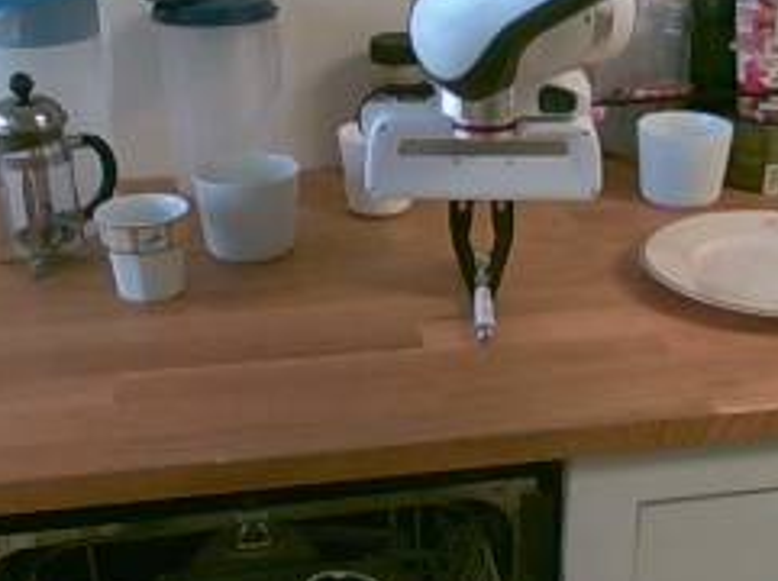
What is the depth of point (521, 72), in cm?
90.7
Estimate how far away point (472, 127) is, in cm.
105.9
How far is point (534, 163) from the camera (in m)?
1.079
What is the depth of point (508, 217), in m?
1.110
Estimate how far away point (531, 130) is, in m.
1.057
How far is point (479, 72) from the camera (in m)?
0.889
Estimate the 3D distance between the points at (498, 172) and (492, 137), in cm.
3.8
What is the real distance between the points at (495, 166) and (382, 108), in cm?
10.5
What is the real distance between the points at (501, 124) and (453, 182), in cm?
6.8
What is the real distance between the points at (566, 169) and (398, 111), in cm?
14.7
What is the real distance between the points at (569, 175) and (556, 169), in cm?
1.2
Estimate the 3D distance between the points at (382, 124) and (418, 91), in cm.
3.9
